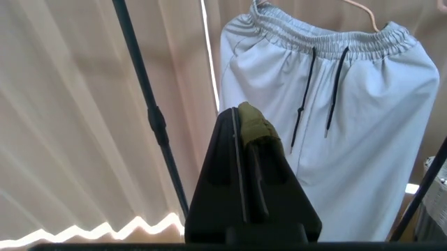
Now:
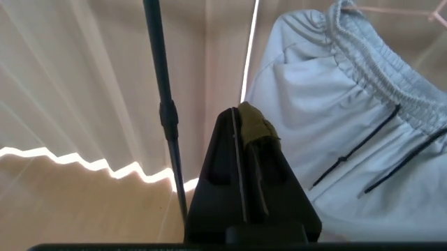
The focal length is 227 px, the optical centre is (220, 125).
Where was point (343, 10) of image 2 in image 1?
[259, 6]
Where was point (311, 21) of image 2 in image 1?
[243, 21]
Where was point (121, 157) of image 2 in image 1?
[122, 213]
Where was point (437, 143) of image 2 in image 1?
[345, 61]
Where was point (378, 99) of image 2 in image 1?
[303, 52]
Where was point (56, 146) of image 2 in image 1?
[53, 222]
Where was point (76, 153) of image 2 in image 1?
[75, 225]
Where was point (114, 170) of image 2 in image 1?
[116, 230]
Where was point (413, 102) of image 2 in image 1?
[319, 40]
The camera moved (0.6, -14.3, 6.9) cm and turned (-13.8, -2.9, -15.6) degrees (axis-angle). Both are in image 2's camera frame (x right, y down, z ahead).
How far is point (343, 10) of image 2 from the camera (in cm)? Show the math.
In image 1: (259, 6)
Lens distortion: small
With the camera's turn undone = (259, 6) rotated by (13.8, 2.9, 15.6) degrees = (324, -57)
Parallax in y = -57 - 10 = -67 px
Pixels from centre = -57 - 125 = -182 px
Depth = (focal length * move down - pixels from centre * move ahead) / parallax = (227 * (-14.3) - (-182) * 6.9) / (-67) = (-3246.1 - (-1255.8)) / (-67) = -1990.3 / (-67) = 29.7 cm
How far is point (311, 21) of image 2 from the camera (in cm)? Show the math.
In image 1: (243, 21)
Lens distortion: small
With the camera's turn undone = (243, 21) rotated by (13.8, 2.9, 15.6) degrees = (299, -42)
Parallax in y = -42 - 21 = -63 px
Pixels from centre = -42 - 125 = -167 px
Depth = (focal length * move down - pixels from centre * move ahead) / parallax = (227 * (-14.3) - (-167) * 6.9) / (-63) = (-3246.1 - (-1152.3)) / (-63) = -2093.8 / (-63) = 33.2 cm
